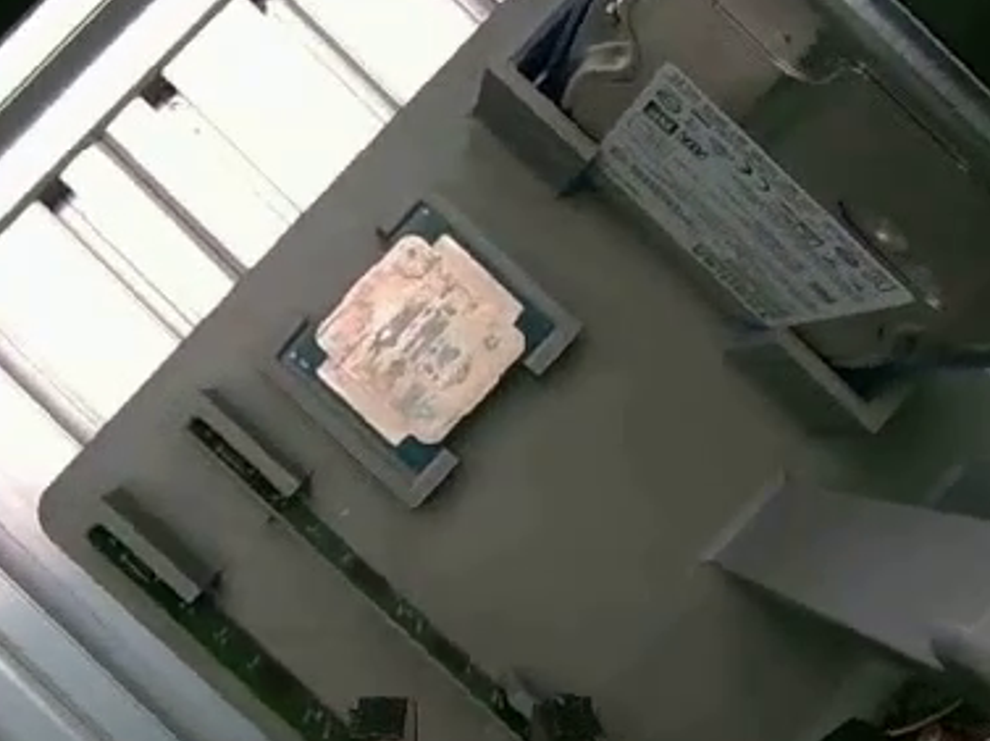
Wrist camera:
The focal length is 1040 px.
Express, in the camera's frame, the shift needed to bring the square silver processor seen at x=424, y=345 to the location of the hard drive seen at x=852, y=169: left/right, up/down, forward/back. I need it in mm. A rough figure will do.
right: 69; up: 22; back: 98
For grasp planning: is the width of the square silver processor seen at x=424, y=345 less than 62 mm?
yes
